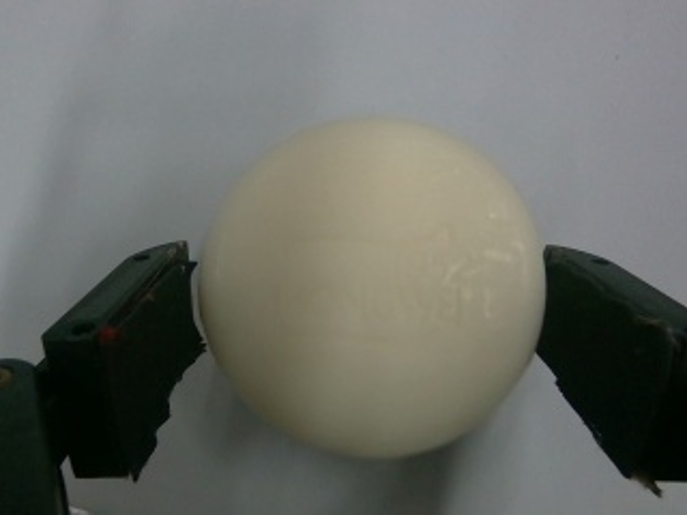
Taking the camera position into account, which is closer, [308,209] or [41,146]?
[308,209]

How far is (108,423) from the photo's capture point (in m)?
0.07

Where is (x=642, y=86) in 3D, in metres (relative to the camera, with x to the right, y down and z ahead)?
(0.079, -0.045, 0.127)

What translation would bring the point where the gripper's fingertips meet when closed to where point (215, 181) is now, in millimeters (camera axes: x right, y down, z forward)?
(-38, -28, 10)

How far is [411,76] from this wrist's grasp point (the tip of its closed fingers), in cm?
6.0

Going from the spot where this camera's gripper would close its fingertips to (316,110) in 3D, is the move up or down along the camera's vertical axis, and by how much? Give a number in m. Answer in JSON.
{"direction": "up", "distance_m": 0.047}

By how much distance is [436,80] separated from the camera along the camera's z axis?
0.13 meters

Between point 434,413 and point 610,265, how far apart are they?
41mm

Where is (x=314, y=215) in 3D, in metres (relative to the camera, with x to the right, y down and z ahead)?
(-0.005, -0.008, 0.086)

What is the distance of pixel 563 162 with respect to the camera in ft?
0.41

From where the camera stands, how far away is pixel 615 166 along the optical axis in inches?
4.94

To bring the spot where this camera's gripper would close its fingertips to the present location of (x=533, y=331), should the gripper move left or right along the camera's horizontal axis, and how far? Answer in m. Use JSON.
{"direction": "right", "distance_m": 0.029}

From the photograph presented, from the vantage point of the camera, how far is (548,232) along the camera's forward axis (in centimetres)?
12.4

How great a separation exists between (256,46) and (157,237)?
0.06 metres

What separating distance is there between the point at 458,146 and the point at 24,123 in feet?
0.38

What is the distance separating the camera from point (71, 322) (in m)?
0.07

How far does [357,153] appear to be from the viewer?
8.8cm

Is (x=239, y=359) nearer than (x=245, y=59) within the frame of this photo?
Yes

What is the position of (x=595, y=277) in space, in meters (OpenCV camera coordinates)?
(0.042, 0.003, 0.080)

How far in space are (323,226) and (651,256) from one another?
0.302ft

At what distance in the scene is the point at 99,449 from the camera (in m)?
0.07

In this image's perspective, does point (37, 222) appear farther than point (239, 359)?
Yes

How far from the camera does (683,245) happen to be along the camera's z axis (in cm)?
12.4

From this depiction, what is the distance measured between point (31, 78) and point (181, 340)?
96 mm

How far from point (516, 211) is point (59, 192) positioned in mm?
116
